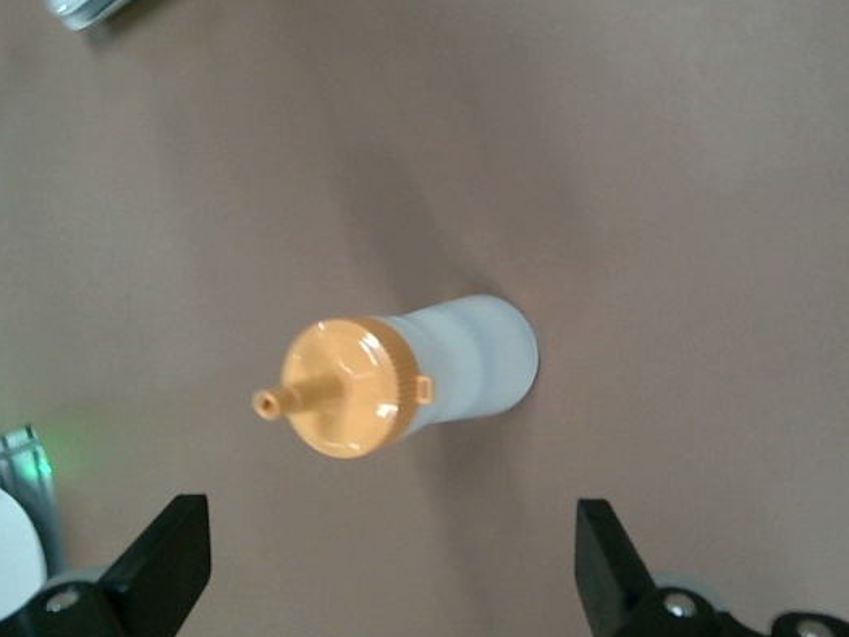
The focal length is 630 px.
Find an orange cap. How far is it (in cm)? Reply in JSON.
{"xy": [350, 393], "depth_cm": 23.5}
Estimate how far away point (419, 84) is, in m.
0.401
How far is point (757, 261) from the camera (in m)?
0.317
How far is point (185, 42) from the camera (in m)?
0.488
